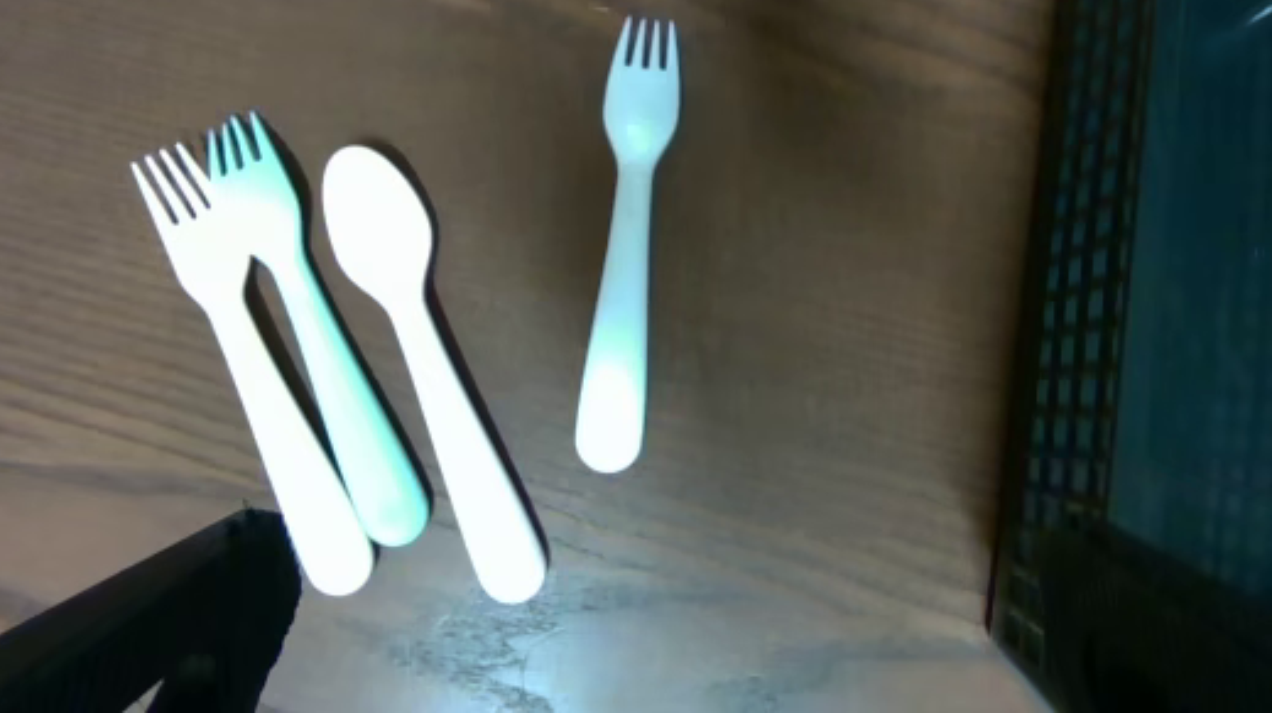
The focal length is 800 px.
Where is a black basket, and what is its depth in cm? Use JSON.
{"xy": [1221, 383], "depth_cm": 27.3}
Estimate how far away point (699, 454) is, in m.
0.269
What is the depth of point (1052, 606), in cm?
9.1
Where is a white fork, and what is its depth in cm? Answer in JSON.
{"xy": [209, 258], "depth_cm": 26.9}
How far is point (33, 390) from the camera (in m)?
0.268
